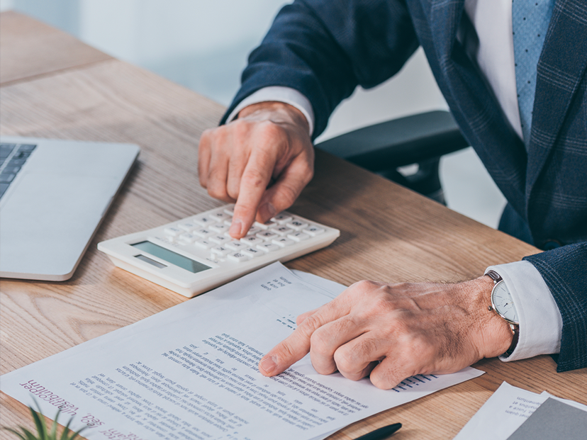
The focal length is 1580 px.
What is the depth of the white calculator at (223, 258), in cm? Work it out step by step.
Endpoints: (98, 248), (338, 230)
True span ≈ 23.6 cm
Apparent span = √((338 − 98)² + (248 − 230)²) = 241 px
Distance = focal length × true span / apparent span = 1580 × 23.6 / 241 = 154.7 cm
